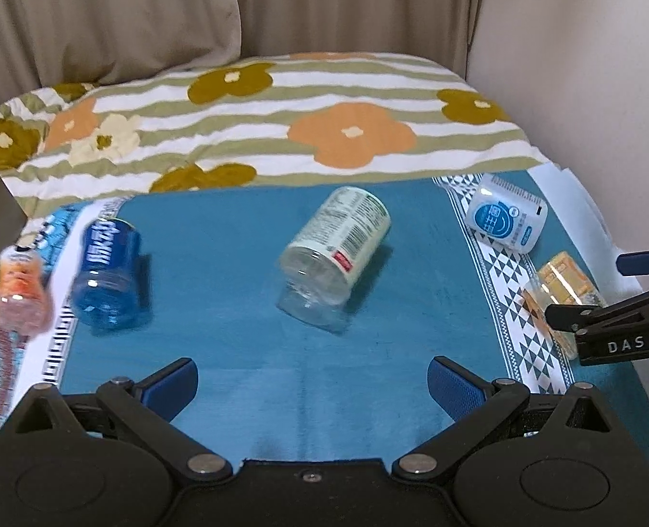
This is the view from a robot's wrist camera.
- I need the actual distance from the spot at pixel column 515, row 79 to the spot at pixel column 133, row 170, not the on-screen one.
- Around 111.1 cm.
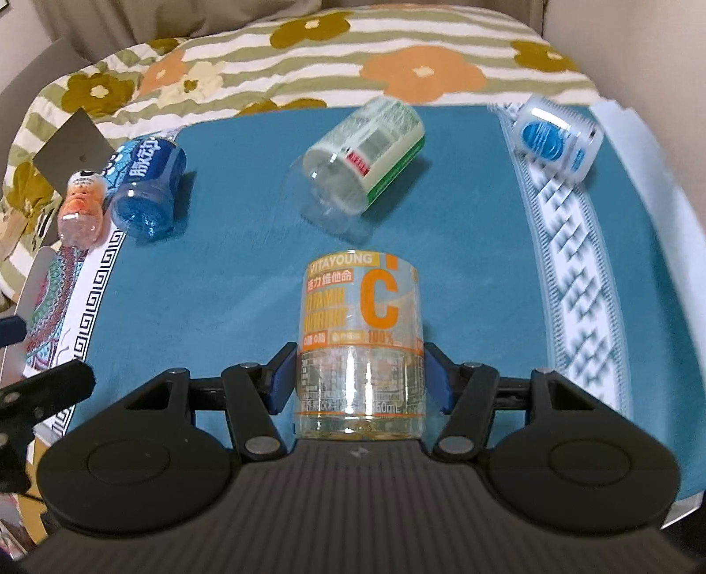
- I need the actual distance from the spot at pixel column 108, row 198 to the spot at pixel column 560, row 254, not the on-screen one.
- Around 47.8 cm.
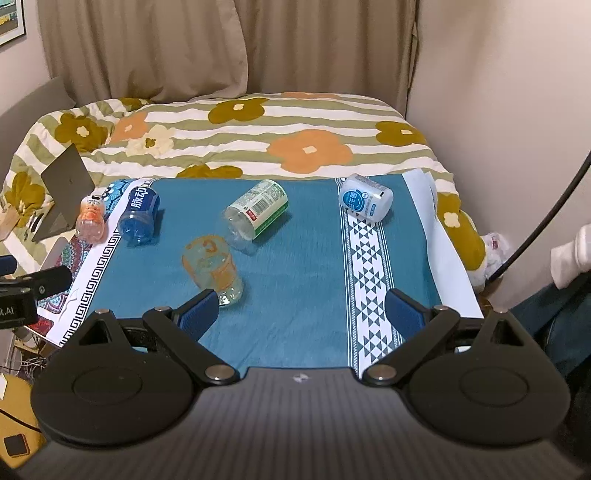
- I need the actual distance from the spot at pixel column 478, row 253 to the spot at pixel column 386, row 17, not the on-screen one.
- Around 120.4 cm.
